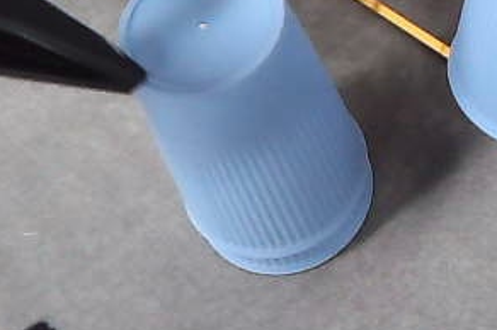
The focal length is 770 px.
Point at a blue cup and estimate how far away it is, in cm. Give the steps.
Location: (261, 142)
Opposite edges: (164, 155), (327, 74)
Size in the image = √((327 - 164)² + (155 - 74)²) = 182 px
Physical size ≈ 6.5 cm
Depth = focal length × physical size / size in the image = 770 × 6.5 / 182 = 27.5 cm
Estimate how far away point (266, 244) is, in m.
0.31
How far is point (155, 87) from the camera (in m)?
0.23
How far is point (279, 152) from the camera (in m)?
0.27
